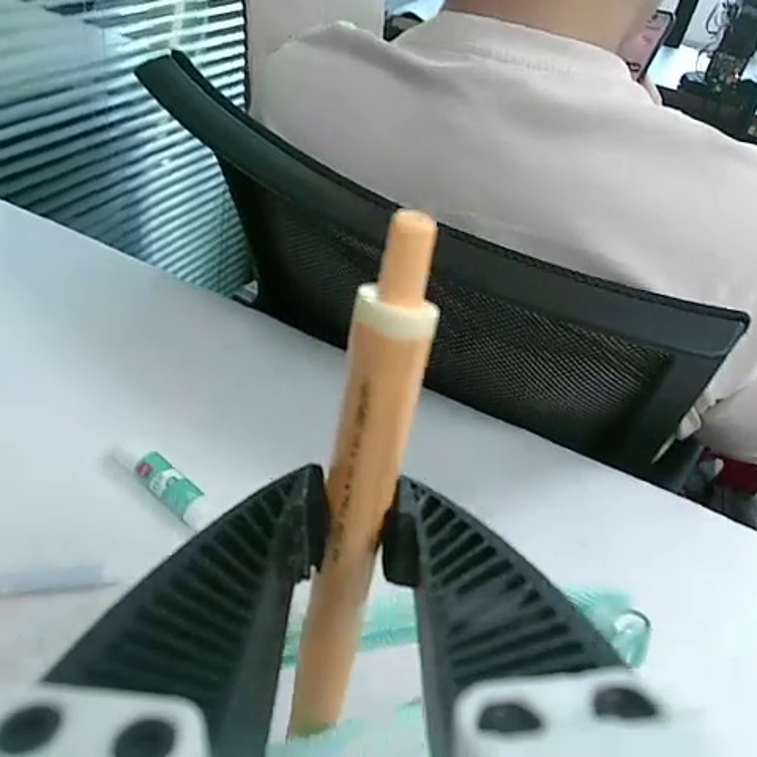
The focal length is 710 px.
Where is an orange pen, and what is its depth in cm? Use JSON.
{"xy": [366, 458], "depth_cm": 12.7}
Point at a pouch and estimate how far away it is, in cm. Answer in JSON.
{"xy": [601, 606], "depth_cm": 42.6}
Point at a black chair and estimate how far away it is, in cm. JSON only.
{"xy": [532, 349], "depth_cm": 46.7}
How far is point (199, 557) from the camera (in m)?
0.105
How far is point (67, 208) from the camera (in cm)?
107.5
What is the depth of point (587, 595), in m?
0.432
